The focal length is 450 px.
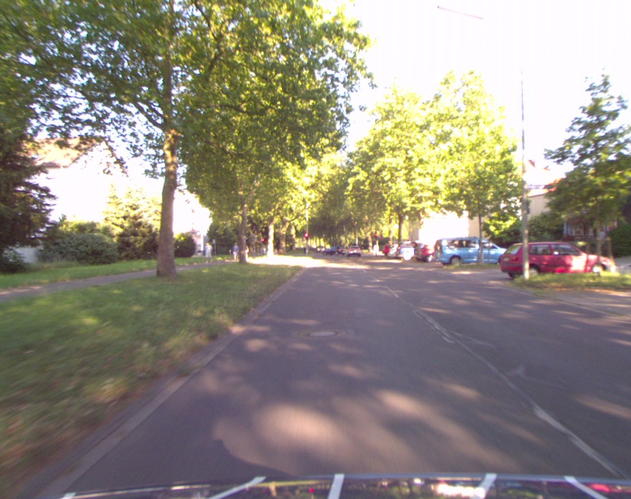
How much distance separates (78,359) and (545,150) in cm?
1484

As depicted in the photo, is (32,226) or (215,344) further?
(32,226)

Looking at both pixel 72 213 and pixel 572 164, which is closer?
pixel 572 164

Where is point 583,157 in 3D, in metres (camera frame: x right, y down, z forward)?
(8.60, -2.93, 13.85)

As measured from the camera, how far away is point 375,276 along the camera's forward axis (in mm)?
22226

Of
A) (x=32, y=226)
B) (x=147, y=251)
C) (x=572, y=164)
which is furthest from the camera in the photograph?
(x=147, y=251)

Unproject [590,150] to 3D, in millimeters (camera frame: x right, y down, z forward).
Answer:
(8628, -3088, 13519)

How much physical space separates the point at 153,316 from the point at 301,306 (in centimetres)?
410

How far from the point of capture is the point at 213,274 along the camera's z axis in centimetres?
2081

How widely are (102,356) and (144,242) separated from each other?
47355mm

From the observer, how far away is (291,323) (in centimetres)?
991

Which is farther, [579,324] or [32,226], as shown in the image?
[32,226]

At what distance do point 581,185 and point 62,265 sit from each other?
35509mm

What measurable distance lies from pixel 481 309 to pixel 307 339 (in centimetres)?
492

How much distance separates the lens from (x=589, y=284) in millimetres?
12865

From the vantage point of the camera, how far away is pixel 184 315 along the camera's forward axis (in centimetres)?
971

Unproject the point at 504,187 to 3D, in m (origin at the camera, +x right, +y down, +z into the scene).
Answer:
(9.57, -3.09, 21.98)

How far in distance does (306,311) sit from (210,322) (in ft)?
9.50

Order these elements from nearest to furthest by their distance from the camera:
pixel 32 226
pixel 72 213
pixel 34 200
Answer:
pixel 32 226 → pixel 34 200 → pixel 72 213

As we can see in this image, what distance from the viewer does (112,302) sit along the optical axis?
11.2m

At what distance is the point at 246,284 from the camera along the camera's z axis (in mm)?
16815

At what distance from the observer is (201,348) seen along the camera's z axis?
23.6 feet

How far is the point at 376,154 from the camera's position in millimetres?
37439
